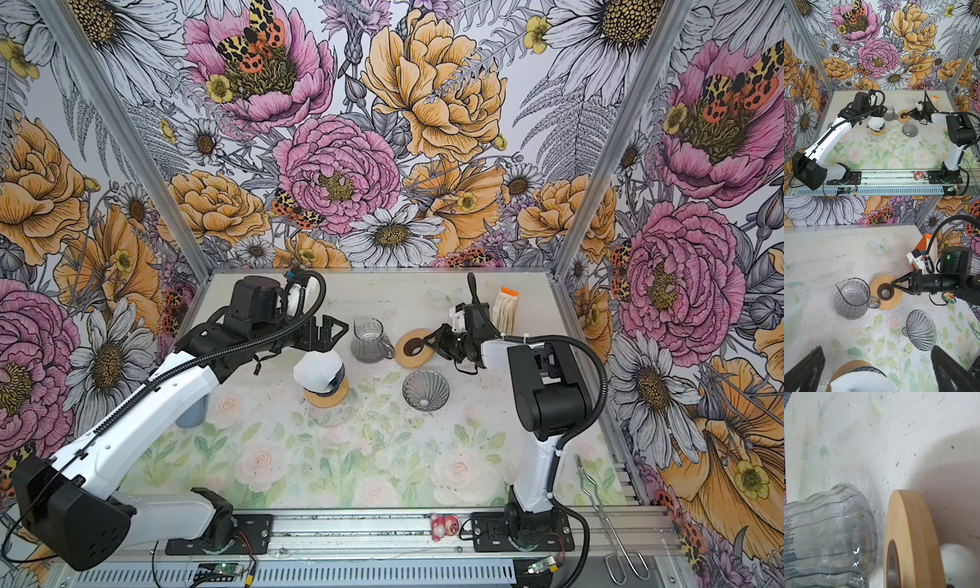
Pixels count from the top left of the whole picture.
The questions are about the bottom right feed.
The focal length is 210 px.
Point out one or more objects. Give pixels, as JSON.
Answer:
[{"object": "wooden ring", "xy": [913, 526]}, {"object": "glass jug", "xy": [815, 538]}]

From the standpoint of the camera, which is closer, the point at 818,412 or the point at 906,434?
the point at 906,434

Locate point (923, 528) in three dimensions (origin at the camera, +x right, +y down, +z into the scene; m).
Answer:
(0.019, 0.016, 0.090)

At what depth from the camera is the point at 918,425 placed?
15.4 cm

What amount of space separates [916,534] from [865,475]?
15.5cm

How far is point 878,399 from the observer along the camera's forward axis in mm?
206

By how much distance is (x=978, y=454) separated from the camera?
11.0 cm

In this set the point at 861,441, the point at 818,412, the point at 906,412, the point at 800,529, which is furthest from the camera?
the point at 818,412

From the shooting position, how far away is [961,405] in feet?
0.387

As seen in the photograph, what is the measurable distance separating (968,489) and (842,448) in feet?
0.697

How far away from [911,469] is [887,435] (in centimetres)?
4.7

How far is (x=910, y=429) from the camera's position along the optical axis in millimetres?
163

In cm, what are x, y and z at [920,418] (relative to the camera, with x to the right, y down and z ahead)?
(3.0, -5.0, 15.2)

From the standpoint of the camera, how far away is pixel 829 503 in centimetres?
20.6

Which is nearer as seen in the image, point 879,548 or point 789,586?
point 789,586

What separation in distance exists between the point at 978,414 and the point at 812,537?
0.155 meters

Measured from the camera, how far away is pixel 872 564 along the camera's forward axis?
0.201m

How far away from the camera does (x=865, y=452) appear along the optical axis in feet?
0.772
